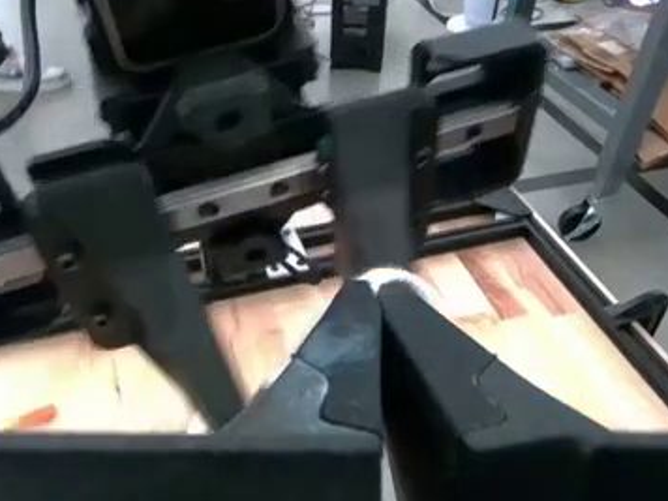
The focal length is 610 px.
camera-to-spot at pixel 227,314 distance: 26.3 inches
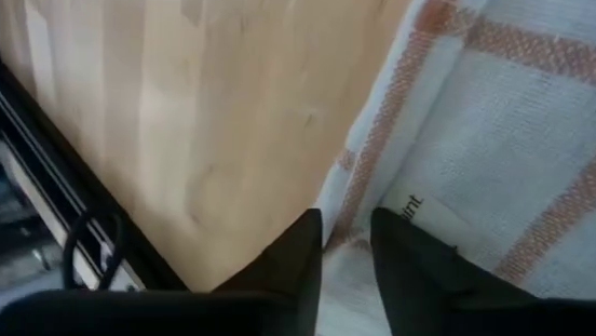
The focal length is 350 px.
camera-to-spot at pixel 146,201 distance: 9.1 inches
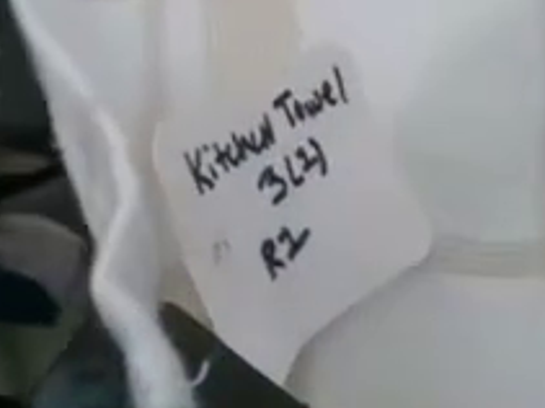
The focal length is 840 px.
camera-to-spot at pixel 461,300 distance: 8.4 inches
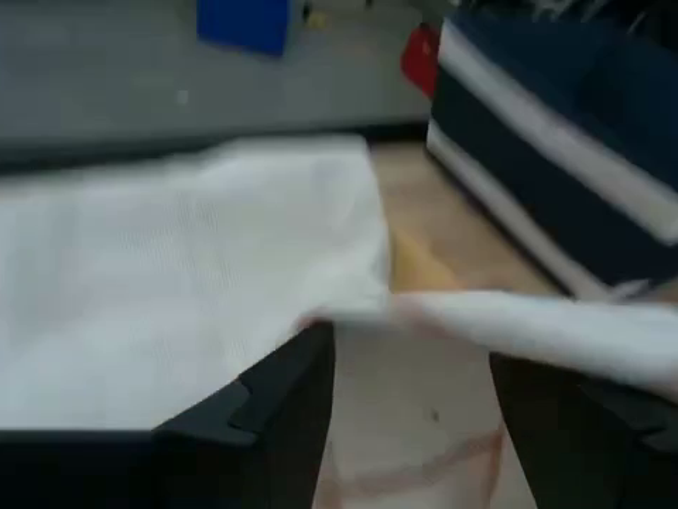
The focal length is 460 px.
camera-to-spot at pixel 602,457 distance: 2.4 inches
